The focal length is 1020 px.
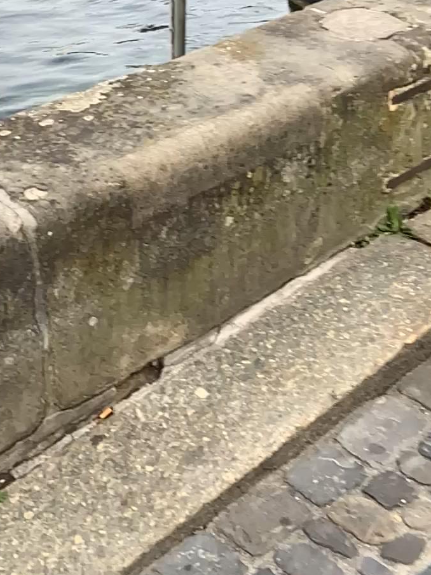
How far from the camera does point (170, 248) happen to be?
82.3 inches

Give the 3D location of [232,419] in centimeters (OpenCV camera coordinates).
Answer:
(3, 27, 216)

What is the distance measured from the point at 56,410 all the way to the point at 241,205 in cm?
59

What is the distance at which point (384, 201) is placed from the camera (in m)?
2.60

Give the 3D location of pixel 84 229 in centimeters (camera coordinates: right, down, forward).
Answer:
(-25, -11, 193)

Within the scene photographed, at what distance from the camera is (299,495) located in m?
2.05

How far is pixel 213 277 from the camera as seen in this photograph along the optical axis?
7.40ft

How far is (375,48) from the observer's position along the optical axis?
252 centimetres

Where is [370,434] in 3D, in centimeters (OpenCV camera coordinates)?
(32, 30, 219)

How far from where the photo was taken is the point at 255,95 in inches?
88.8

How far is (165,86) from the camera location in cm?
228

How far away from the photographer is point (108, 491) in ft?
6.58

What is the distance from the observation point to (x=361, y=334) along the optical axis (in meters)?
2.36
